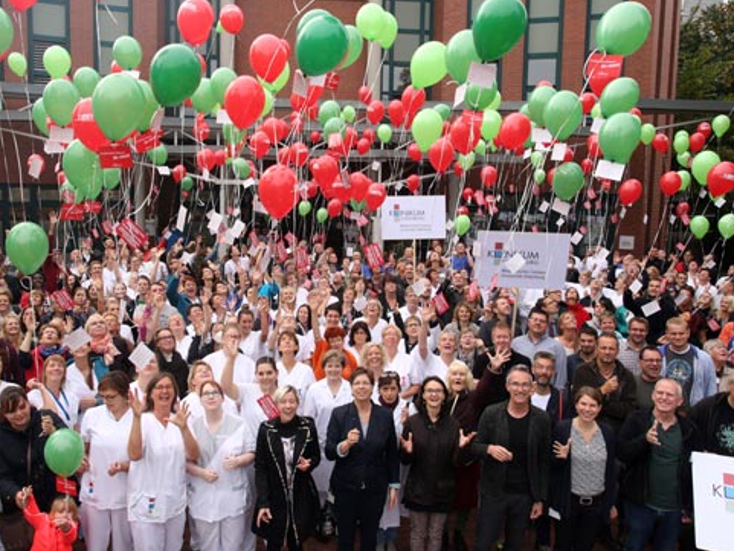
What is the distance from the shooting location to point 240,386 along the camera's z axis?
497cm

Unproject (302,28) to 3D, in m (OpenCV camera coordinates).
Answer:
(-0.67, -2.55, 6.32)

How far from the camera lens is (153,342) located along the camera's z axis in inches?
242

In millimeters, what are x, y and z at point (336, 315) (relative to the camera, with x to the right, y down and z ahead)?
(-332, 423, 6637)

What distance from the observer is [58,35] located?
1772 cm

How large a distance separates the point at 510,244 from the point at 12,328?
16.2 ft

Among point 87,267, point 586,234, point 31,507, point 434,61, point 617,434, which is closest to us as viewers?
point 31,507

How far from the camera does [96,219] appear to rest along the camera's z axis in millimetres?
14620

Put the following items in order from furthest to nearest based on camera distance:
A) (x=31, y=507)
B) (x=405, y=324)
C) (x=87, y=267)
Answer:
1. (x=87, y=267)
2. (x=405, y=324)
3. (x=31, y=507)

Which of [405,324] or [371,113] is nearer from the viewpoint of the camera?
[405,324]

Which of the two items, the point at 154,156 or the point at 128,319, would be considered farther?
the point at 154,156

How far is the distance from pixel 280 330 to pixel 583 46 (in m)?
17.3

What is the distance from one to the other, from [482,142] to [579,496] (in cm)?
817

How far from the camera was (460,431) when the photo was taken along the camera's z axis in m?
4.41

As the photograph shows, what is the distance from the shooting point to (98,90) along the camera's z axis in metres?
5.26

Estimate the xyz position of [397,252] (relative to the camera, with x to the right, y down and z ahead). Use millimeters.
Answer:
(890, -684, 18320)

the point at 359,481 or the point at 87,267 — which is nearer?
the point at 359,481

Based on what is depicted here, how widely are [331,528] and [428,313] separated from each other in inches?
84.6

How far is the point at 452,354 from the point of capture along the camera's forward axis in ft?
17.9

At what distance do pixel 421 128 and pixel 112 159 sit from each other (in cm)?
489

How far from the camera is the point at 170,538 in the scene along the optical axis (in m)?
4.27

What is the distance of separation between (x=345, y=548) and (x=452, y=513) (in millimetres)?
1008

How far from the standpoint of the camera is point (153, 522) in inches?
161
